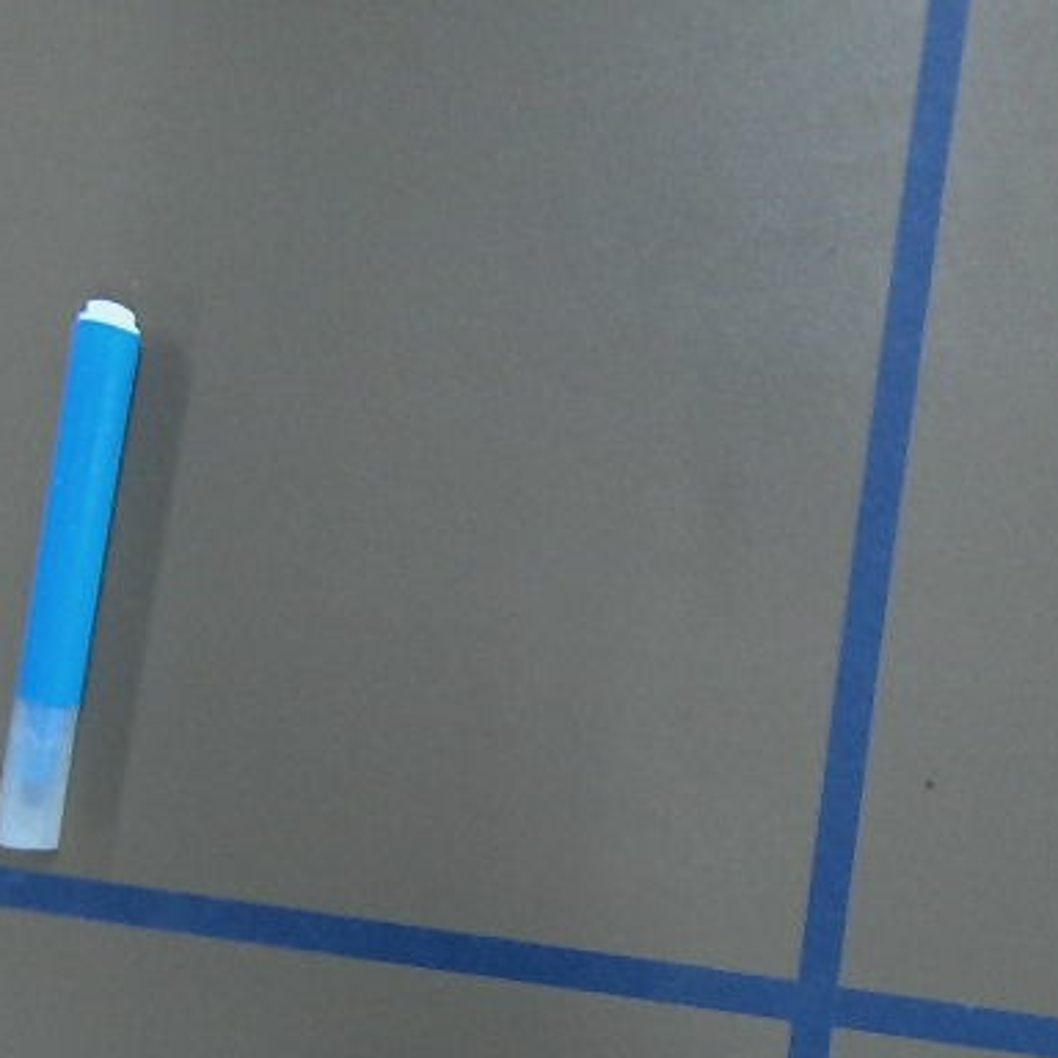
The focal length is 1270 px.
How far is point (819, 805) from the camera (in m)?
0.316
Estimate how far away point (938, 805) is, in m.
0.315
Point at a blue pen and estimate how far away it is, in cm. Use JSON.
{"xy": [108, 343], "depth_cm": 31.0}
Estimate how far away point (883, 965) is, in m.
0.315
